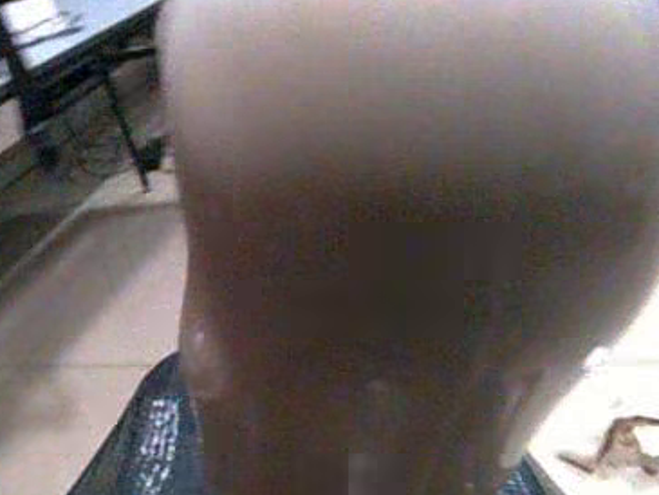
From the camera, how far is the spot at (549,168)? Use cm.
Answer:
~6.0 cm
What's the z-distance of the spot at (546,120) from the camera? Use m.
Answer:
~0.059 m
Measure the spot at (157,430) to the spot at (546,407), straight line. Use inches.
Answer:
~1.4 in
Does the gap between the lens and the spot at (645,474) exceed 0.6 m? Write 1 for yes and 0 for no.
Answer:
1
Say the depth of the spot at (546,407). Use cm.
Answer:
~7.1 cm
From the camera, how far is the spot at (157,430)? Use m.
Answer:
~0.066 m
